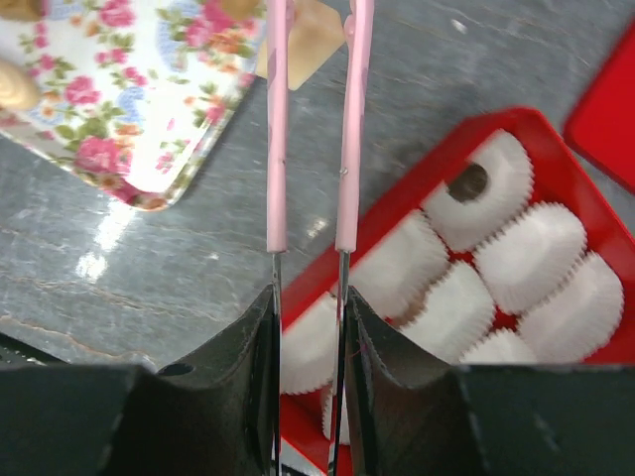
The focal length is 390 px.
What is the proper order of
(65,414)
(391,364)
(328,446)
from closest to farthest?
(65,414) < (391,364) < (328,446)

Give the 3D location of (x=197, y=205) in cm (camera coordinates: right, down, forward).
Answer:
(-8.2, -2.3, 26.8)

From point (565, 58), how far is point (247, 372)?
320 mm

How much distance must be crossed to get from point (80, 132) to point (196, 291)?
5.08 inches

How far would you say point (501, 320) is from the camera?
294 mm

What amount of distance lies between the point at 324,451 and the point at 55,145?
0.892 ft

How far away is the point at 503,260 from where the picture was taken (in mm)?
287

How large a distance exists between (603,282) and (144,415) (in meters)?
0.36

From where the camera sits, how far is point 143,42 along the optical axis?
24.1cm

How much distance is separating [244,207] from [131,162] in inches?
3.13

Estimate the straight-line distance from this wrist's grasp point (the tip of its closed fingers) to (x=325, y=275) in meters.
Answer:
0.09

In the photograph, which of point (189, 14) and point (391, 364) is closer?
point (391, 364)

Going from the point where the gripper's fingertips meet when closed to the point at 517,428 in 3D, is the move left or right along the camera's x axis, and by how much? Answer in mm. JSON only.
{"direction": "right", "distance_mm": 18}

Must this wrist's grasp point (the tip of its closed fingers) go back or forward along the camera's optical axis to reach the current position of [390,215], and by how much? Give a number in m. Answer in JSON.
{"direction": "forward", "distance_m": 0.087}

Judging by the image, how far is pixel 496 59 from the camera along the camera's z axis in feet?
0.89

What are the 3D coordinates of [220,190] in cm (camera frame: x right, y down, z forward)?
(-6.6, -3.3, 26.8)

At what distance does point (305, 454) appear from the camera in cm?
24.9

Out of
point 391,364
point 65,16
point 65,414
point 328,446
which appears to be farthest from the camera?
point 328,446

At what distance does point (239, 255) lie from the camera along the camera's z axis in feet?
0.91

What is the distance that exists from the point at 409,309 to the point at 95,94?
0.25 m

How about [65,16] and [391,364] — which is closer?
[391,364]

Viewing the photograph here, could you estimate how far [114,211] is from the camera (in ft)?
0.86

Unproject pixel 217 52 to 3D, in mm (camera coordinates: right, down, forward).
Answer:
(-63, -120, 247)

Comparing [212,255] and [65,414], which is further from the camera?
[212,255]

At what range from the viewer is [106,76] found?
242 mm

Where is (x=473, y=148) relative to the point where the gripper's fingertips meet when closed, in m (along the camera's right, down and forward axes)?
(0.091, -0.072, 0.068)

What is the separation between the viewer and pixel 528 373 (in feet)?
0.11
